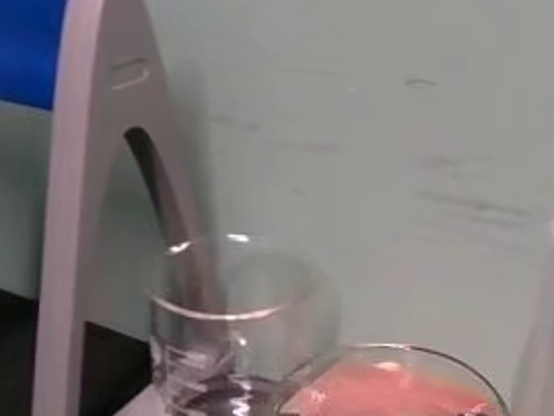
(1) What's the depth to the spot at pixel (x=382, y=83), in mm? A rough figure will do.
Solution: 420 millimeters
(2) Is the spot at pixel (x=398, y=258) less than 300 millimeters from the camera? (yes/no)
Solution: no
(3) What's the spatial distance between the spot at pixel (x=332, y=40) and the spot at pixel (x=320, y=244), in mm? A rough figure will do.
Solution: 120 millimeters
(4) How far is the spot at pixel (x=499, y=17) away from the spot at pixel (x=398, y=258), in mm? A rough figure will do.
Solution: 145 millimeters
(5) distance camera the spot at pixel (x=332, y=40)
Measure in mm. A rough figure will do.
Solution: 427 millimeters
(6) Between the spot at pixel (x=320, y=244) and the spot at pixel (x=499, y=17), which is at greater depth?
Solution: the spot at pixel (x=320, y=244)
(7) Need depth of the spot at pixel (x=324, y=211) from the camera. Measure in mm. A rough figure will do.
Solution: 466 millimeters
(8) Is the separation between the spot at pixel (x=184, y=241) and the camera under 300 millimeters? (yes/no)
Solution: no
